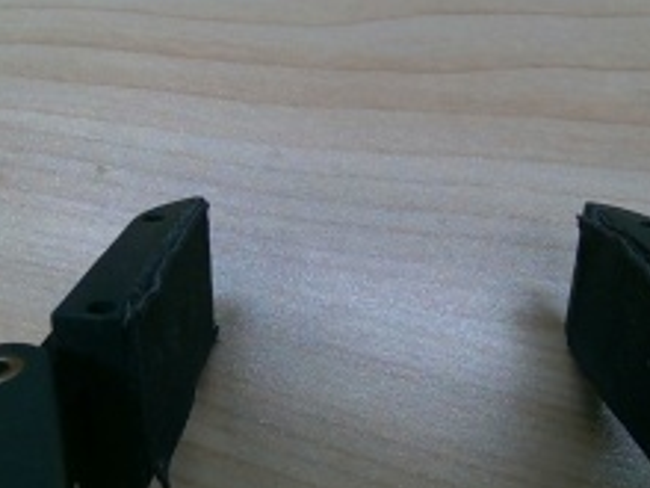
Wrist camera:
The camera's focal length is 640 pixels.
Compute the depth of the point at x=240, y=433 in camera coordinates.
Roughly 100 millimeters
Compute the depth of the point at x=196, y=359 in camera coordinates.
Roughly 89 millimeters
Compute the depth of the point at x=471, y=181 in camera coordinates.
Roughly 121 millimeters
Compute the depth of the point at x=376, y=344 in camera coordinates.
Roughly 107 millimeters
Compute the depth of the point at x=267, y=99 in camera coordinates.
Roughly 131 millimeters
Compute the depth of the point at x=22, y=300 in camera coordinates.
Roughly 111 millimeters
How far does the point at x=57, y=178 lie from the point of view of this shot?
Roughly 122 millimeters
